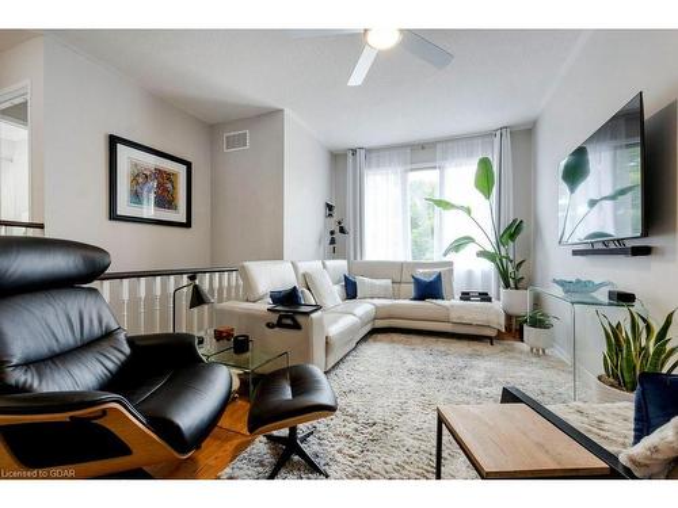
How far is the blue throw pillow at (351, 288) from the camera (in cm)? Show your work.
Endpoints: (349, 274), (351, 299)
Real span ~ 33.2 cm
Apparent span = sqrt((351 - 349)**2 + (299 - 274)**2) = 25 px
Focal length ~ 290 px
Depth = focal length * real span / apparent span = 290 * 33.2 / 25 = 385.1 cm
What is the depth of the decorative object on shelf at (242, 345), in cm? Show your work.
Endpoints: (241, 334), (241, 354)
Real span ~ 13.3 cm
Apparent span = 354 - 334 = 20 px
Depth = focal length * real span / apparent span = 290 * 13.3 / 20 = 192.8 cm
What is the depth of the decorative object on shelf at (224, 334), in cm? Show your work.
Endpoints: (213, 334), (234, 334)
Real span ~ 15.0 cm
Apparent span = 234 - 213 = 21 px
Depth = focal length * real span / apparent span = 290 * 15.0 / 21 = 207.1 cm
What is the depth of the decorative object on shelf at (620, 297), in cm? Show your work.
Endpoints: (607, 295), (636, 299)
Real span ~ 17.0 cm
Apparent span = sqrt((636 - 607)**2 + (299 - 295)**2) = 29 px
Depth = focal length * real span / apparent span = 290 * 17.0 / 29 = 170.0 cm
